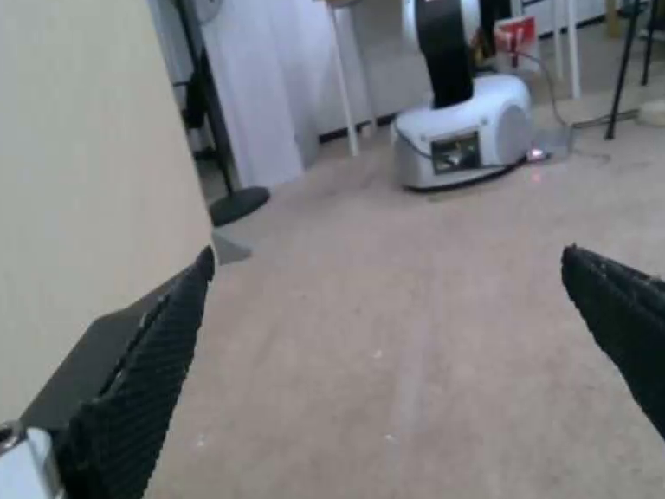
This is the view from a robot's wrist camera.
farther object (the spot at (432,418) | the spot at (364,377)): The spot at (364,377).
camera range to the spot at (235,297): 4 ft.
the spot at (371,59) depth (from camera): 9 ft.
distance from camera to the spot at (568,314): 3 ft.
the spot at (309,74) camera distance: 9 ft.
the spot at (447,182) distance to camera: 5 ft.
